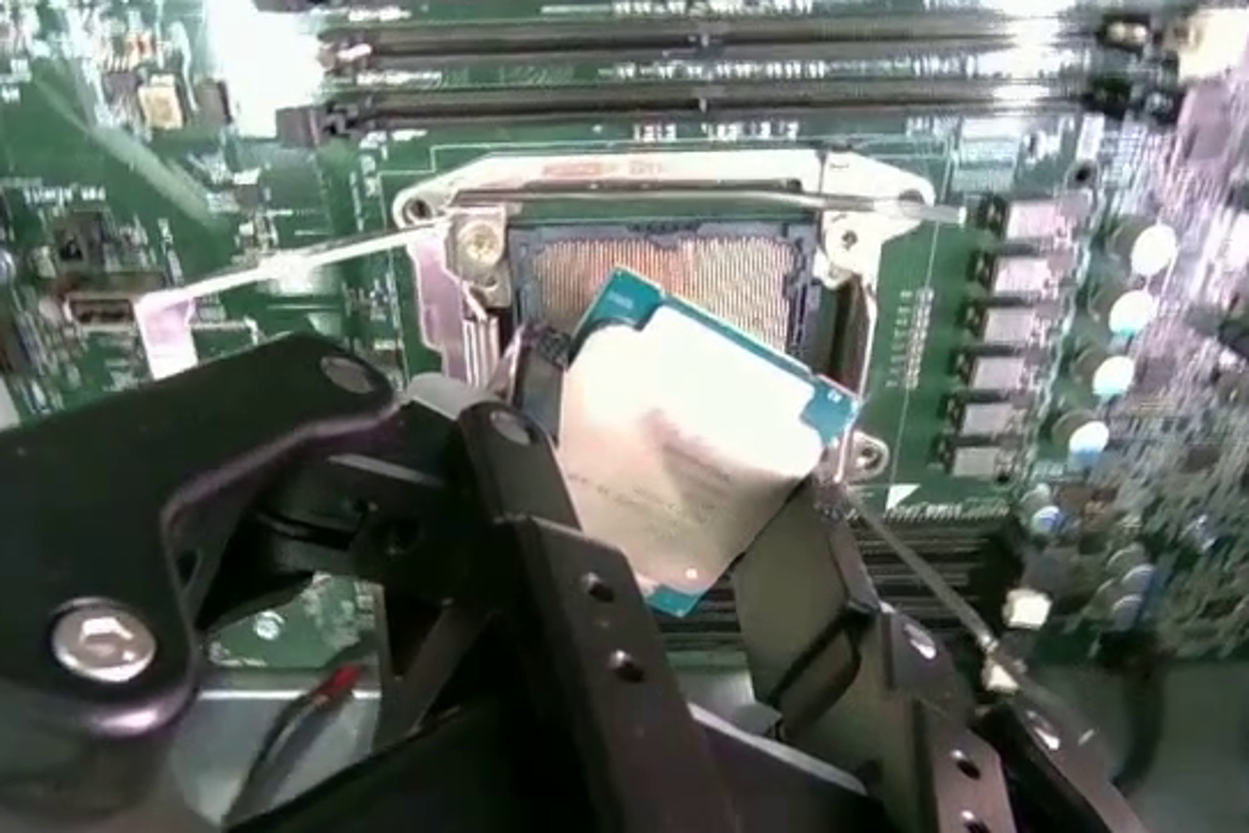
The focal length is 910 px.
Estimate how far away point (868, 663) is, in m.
0.120
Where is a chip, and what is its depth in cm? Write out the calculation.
Location: (702, 424)
Opposite edges: (562, 388), (774, 510)
Span in pixels = √((774 - 562)² + (510 - 388)²) = 245 px
Physical span ≈ 4.2 cm
Distance = focal length × physical span / span in pixels = 910 × 4.2 / 245 = 15.6 cm
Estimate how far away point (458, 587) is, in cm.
10.1
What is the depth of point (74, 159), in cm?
17.2
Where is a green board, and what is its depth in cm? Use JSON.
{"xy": [72, 150], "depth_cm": 17.1}
